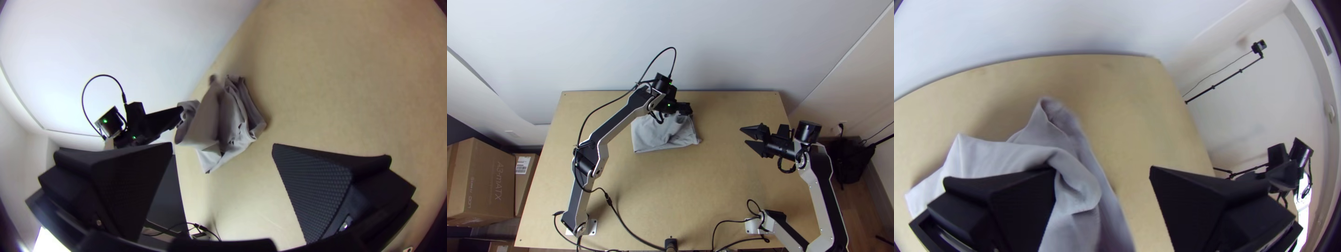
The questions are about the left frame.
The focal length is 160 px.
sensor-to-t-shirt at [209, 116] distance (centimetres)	43
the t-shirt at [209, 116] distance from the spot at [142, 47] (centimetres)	34
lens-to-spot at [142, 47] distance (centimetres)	48
